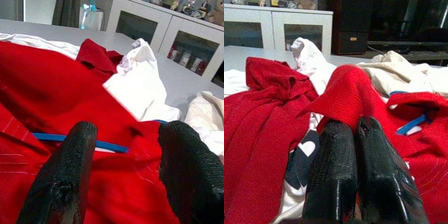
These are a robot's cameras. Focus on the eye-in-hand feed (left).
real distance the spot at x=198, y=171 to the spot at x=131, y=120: 17.4 cm
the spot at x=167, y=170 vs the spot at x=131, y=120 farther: The spot at x=131, y=120
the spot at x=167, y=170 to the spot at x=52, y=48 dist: 59.7 cm
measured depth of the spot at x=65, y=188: 5.9 cm
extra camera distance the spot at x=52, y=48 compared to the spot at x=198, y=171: 53.4 cm
